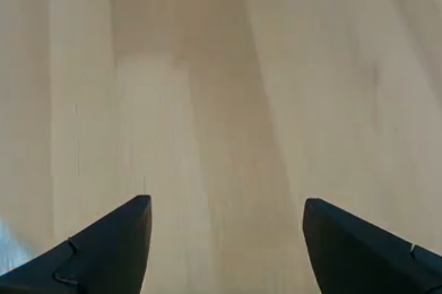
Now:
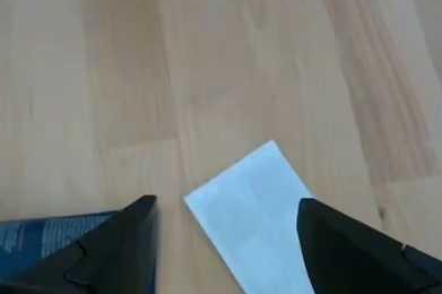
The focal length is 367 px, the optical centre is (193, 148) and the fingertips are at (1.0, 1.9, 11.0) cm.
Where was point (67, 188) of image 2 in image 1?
[185, 287]
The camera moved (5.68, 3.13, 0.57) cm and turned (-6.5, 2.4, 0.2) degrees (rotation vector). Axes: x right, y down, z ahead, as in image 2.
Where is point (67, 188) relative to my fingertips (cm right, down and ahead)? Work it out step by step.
Match in image 1: (185, 287)
Lens distortion: small
With the camera's turn undone = (185, 287) rotated by (6.5, -2.4, -0.2) degrees = (171, 241)
Shift in x = 171 - 67 = 104 px
Pixels from centre = 171 - 193 = -22 px
Depth = (focal length * move right - pixels from centre * move ahead) / shift = (367 * 5.68 - (-22) * 0.57) / 104 = (2084.56 - (-12.54)) / 104 = 2097.1 / 104 = 20.2 cm
Right of the camera = (x - centre x) * depth / focal length = (67 - 193) * 20.2 / 367 = -6.9 cm
Down from the camera = (y - centre y) * depth / focal length = (188 - 148) * 20.2 / 367 = 2.2 cm
Offset = (right, down, depth) - fingertips = (-6.9, 2.2, 20.2) - (1.0, 1.9, 11.0) = (-7.9, 0.3, 9.2) cm
Between the fingers? no
